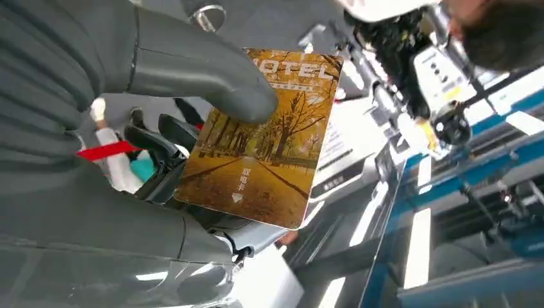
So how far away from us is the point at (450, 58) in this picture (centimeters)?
164.7 cm
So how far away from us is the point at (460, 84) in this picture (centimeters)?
161.8 cm
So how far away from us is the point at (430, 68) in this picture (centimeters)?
162.5 cm
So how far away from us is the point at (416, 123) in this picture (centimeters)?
177.0 cm
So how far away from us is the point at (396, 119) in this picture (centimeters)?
169.6 cm
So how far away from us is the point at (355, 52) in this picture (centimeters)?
171.4 cm
